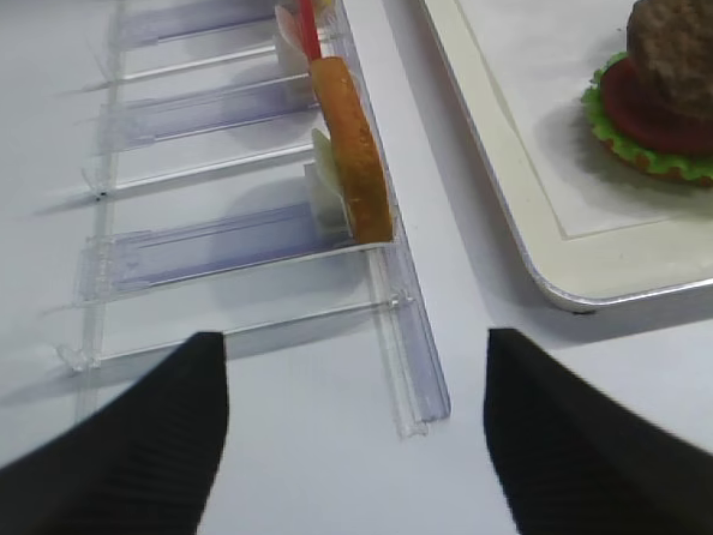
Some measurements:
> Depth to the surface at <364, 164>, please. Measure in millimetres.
Depth: 268 mm.
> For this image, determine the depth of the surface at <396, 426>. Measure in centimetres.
That's 31 cm.
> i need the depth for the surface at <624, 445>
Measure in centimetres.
I'd say 8 cm.
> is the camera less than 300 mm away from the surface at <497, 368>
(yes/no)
yes
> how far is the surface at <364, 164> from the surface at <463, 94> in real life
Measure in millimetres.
My estimate is 169 mm.
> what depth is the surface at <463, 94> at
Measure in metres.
Roughly 0.40 m.
